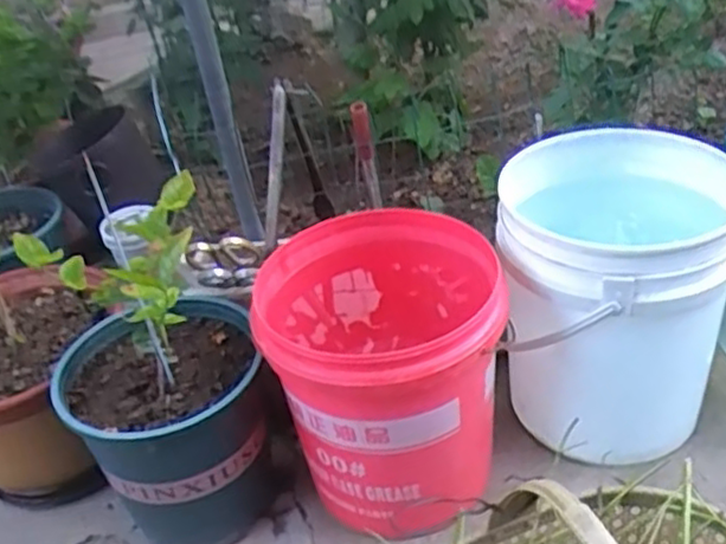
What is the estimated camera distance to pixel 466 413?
90.0 centimetres

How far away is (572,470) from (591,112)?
0.552m

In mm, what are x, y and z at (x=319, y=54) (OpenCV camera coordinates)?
(-116, -577, 2039)

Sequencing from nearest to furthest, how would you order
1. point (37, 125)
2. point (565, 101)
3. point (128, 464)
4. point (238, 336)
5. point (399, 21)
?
point (128, 464), point (238, 336), point (565, 101), point (399, 21), point (37, 125)

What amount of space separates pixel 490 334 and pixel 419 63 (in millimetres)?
810

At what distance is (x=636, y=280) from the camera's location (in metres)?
0.860

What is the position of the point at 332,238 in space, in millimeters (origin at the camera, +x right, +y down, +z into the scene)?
(-41, -45, 1026)

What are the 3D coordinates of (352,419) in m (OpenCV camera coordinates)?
(-0.012, 0.167, 0.870)

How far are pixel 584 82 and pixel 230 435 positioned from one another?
73.8 centimetres

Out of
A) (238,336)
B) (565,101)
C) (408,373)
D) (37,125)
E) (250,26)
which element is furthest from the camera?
(250,26)

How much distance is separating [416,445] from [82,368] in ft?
1.467

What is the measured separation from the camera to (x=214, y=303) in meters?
1.072

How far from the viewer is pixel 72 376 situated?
99.7 cm

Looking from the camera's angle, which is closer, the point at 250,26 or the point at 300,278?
the point at 300,278

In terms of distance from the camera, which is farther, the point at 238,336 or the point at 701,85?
the point at 701,85

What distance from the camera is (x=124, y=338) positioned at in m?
1.033

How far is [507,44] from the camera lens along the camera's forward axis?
209.0 centimetres

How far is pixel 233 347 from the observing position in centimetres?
101.5

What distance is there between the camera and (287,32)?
205.8 cm

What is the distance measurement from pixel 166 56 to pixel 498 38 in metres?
0.886

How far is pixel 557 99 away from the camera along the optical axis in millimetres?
1174

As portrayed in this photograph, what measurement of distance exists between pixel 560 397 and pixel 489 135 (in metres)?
0.754

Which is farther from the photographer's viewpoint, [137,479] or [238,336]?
[238,336]
